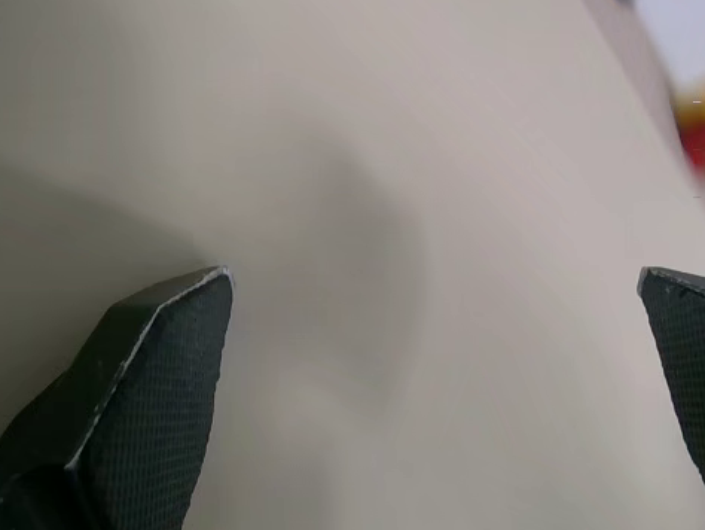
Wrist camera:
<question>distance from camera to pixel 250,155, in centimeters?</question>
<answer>10.6 cm</answer>
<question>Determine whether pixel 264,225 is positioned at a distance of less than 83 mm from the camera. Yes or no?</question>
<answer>no</answer>
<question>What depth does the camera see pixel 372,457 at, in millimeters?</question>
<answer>108 mm</answer>
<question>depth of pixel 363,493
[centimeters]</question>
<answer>10.3 cm</answer>
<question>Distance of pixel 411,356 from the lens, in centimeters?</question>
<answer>12.3 cm</answer>
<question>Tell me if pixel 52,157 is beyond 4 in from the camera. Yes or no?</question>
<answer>no</answer>
